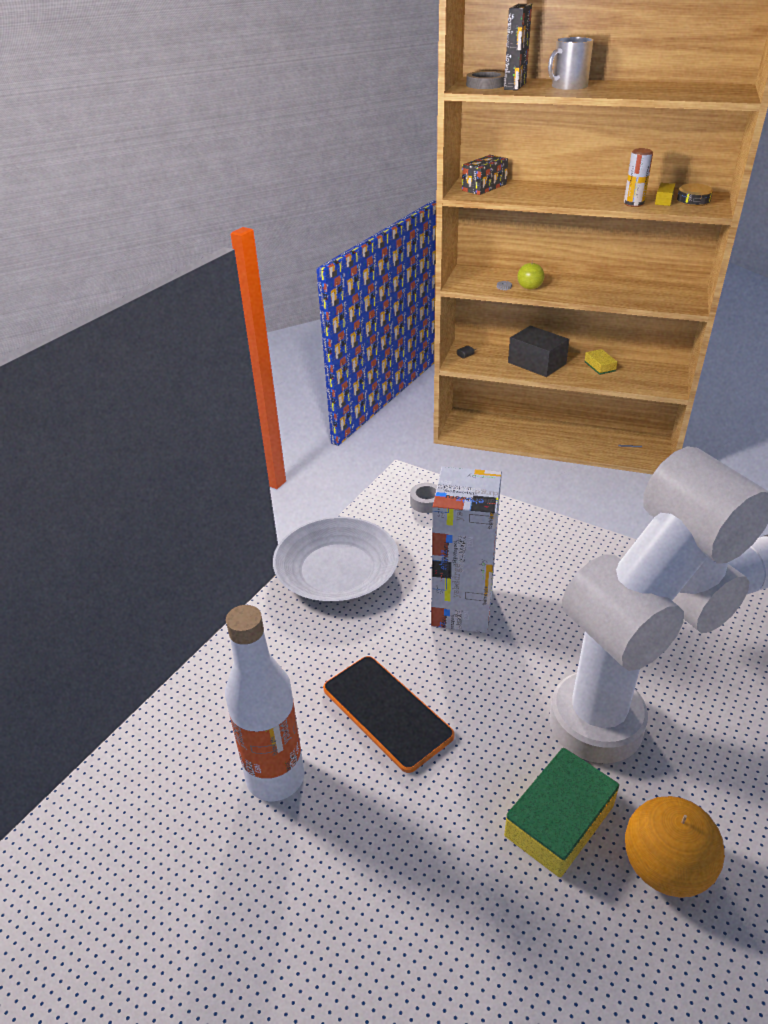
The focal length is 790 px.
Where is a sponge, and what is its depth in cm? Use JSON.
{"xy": [561, 811], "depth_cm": 72.5}
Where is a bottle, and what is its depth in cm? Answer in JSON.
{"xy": [262, 710], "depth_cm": 69.7}
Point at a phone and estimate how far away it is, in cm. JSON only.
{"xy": [389, 713], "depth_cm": 85.2}
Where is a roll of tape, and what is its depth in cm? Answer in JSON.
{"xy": [422, 492], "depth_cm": 115.8}
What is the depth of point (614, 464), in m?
2.52
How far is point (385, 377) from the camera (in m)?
2.80
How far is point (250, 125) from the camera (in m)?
2.87
